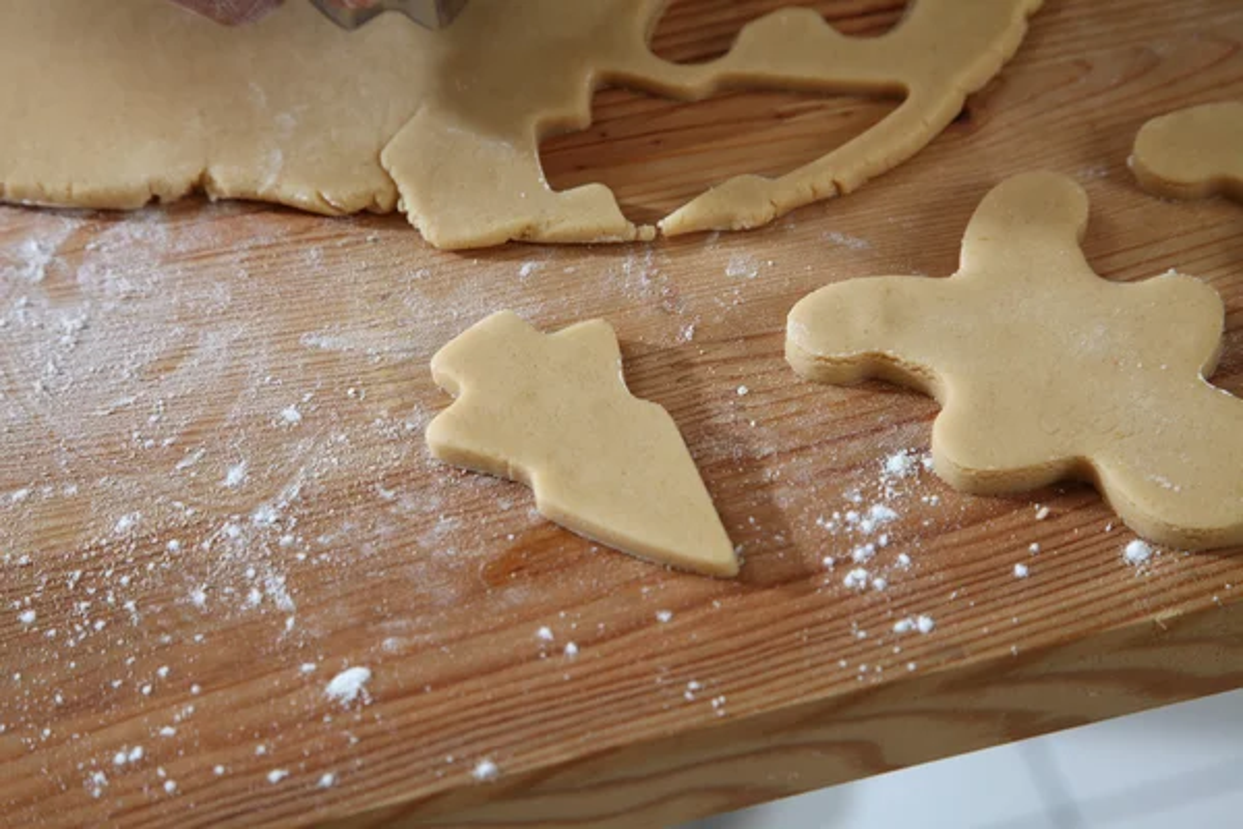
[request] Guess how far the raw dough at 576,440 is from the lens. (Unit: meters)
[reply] 0.391
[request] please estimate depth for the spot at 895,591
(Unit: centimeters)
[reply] 37.3
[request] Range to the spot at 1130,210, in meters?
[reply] 0.434
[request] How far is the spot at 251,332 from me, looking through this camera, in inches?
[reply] 16.8
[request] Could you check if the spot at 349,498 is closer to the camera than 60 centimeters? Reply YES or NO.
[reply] YES
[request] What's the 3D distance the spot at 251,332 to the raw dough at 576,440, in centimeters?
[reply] 8.2
